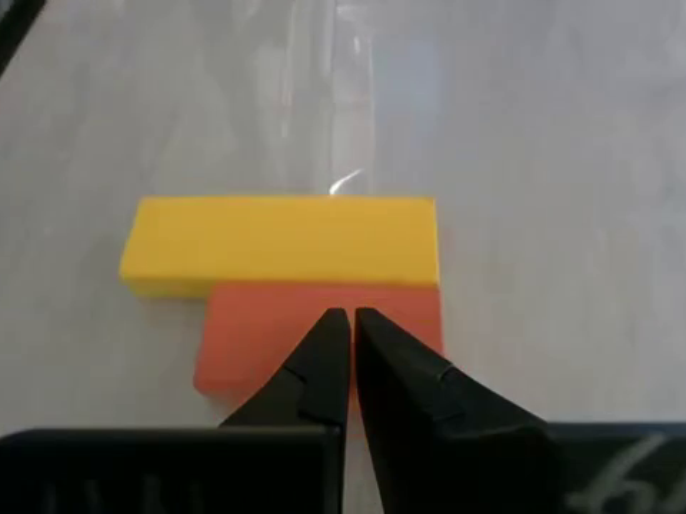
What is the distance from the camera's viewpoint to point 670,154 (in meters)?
0.156

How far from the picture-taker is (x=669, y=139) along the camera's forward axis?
0.160 meters

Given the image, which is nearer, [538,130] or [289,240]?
[289,240]

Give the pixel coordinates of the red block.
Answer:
(276, 331)

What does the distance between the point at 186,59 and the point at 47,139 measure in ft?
0.218

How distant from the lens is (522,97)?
0.174 m

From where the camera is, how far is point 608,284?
133 mm

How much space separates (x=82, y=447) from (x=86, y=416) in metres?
0.103

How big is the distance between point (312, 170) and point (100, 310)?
82mm

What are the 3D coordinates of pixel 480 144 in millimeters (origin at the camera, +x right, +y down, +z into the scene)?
(47, -39, 163)

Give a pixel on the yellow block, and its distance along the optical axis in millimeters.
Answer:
(283, 244), 127 millimeters

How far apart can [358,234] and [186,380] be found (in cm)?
6.1

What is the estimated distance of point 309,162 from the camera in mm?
164

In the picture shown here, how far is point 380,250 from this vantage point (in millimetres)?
126

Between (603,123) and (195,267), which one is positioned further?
(603,123)

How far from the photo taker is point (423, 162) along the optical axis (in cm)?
16.1

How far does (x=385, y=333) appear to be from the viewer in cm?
9.2

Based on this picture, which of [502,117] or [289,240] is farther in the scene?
[502,117]

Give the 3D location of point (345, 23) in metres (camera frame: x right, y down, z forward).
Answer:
(0.001, -0.103, 0.205)
